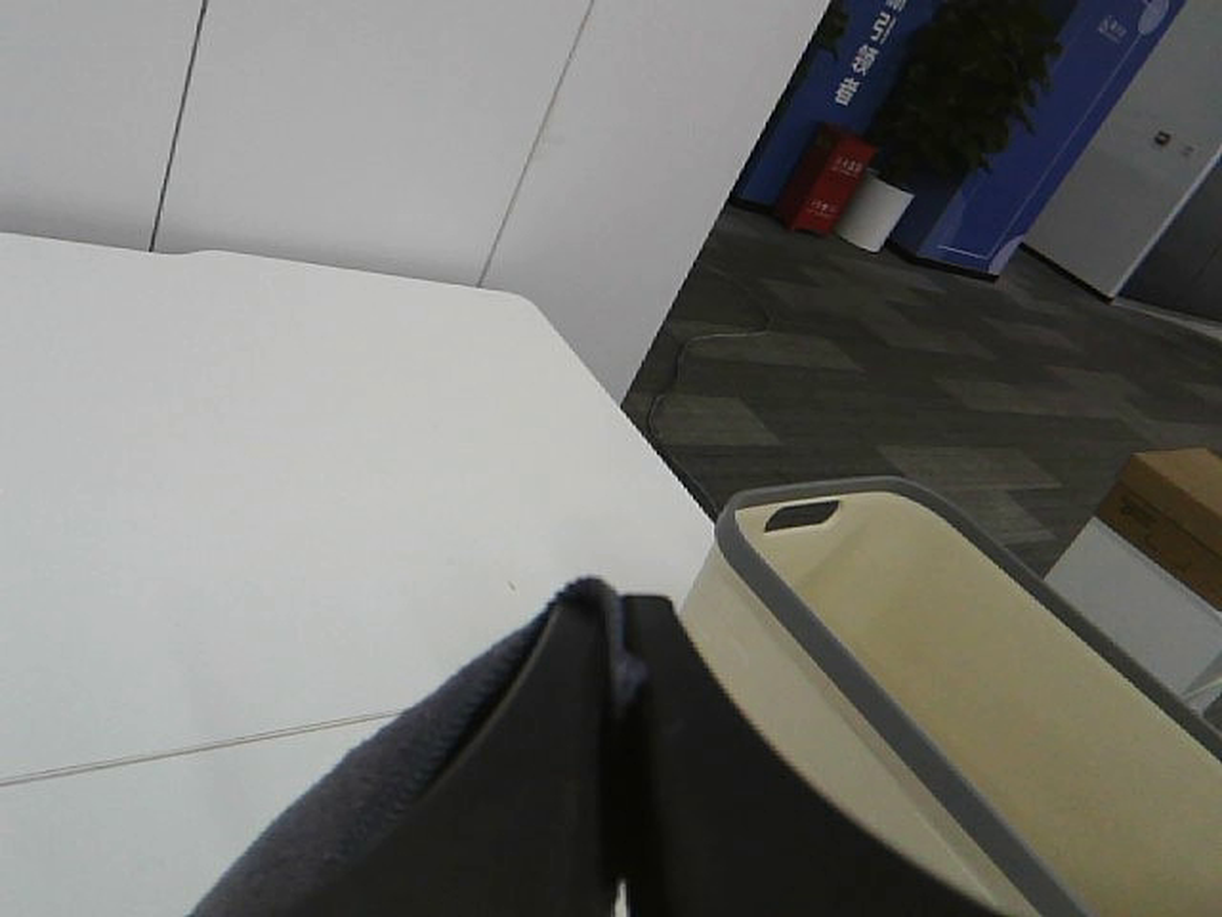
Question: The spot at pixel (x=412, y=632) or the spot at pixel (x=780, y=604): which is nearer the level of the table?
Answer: Of the spot at pixel (x=412, y=632) and the spot at pixel (x=780, y=604), the spot at pixel (x=412, y=632) is lower.

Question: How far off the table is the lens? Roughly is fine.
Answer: The camera is 479 mm above the table.

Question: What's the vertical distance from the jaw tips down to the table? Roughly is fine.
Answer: To bring its tips level with the table, the hand must descend 399 mm.

